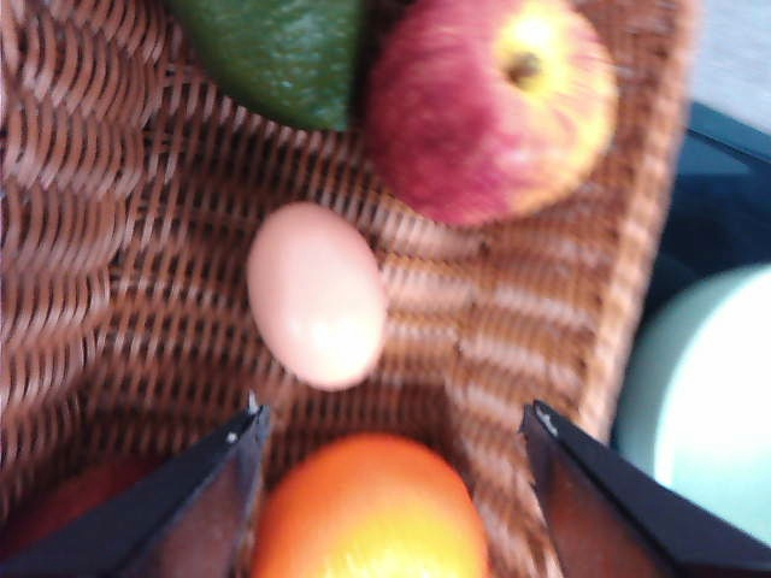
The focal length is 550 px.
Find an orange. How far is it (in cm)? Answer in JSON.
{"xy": [374, 506], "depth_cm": 16.3}
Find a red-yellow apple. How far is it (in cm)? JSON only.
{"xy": [490, 93], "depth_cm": 14.0}
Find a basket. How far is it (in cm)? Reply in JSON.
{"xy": [142, 181], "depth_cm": 18.1}
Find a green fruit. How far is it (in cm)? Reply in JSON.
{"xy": [282, 57], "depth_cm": 14.7}
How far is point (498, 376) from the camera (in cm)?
20.8
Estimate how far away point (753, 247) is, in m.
0.275
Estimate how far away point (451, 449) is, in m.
0.218
